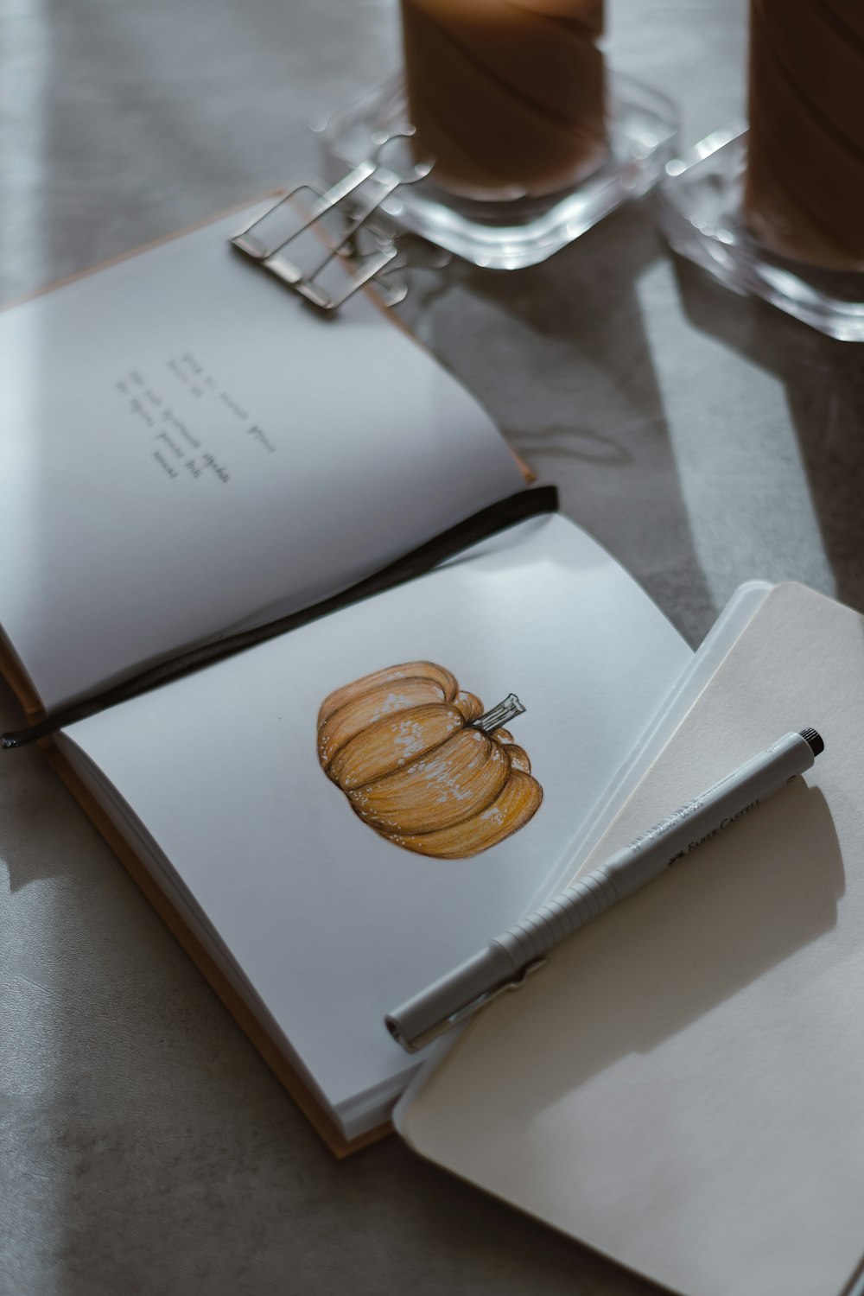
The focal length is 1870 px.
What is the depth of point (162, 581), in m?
0.516
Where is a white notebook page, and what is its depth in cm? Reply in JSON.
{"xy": [306, 829], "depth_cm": 47.2}
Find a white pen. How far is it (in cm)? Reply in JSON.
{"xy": [599, 892], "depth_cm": 44.9}
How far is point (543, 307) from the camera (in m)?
0.622
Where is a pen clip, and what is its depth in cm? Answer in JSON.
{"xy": [464, 1010], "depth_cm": 43.9}
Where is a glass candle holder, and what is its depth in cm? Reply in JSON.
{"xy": [511, 214], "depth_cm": 63.3}
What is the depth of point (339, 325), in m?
0.584
